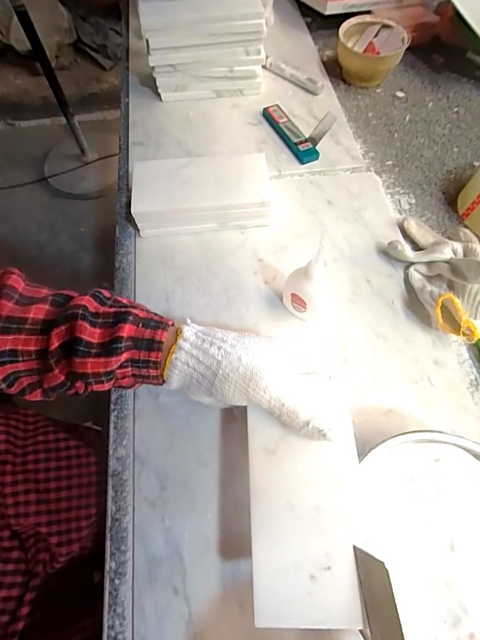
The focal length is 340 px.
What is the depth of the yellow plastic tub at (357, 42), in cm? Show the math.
Opposite edges: (337, 43), (409, 43)
Physical size ~ 11.0 cm
Size in the image = 409 - 337 = 72 px
Depth = focal length * physical size / size in the image = 340 * 11.0 / 72 = 51.9 cm
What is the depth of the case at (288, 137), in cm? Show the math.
Opposite edges: (268, 105), (313, 162)
Physical size ~ 9.6 cm
Size in the image = sqrt((313 - 268)**2 + (162 - 105)**2) = 73 px
Depth = focal length * physical size / size in the image = 340 * 9.6 / 73 = 44.7 cm
